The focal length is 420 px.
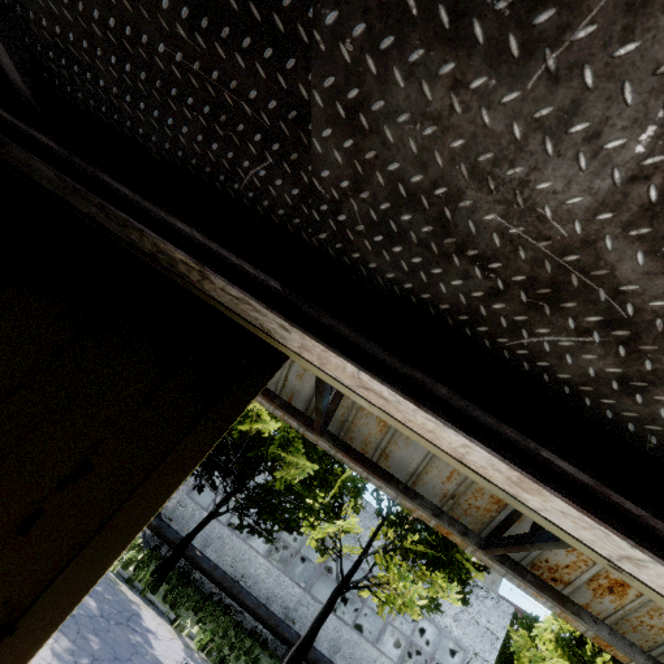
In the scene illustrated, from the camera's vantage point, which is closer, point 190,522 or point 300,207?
point 300,207

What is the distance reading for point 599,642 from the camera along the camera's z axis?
2835 millimetres

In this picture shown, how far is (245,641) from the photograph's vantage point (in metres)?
17.5

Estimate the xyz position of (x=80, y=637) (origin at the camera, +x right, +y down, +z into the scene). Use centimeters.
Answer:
(-518, 631, 877)

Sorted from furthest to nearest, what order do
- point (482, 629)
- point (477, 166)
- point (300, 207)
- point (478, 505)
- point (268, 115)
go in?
point (482, 629)
point (478, 505)
point (300, 207)
point (268, 115)
point (477, 166)

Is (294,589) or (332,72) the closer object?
(332,72)

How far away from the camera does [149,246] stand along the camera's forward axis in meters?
2.11

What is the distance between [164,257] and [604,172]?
74.4 inches

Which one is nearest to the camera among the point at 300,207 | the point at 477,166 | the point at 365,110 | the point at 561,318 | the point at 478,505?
the point at 477,166

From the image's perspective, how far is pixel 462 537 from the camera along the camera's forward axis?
2.93 metres

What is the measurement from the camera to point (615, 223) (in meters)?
0.78

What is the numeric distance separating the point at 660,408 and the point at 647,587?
100 centimetres

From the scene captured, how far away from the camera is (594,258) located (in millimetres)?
855

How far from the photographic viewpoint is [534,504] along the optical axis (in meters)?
1.62

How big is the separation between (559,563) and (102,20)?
3.68 meters

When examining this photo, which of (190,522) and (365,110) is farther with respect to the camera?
(190,522)

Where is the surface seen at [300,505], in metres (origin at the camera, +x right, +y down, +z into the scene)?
(-1.20, 6.69, 16.00)

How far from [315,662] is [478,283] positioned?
71.1 feet

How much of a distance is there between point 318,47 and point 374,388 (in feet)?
3.96

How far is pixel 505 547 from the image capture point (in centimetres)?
253

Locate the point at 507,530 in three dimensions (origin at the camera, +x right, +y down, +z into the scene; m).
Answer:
(1.21, 1.38, 2.82)

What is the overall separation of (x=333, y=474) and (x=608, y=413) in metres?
16.3

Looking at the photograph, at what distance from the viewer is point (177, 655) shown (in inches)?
448
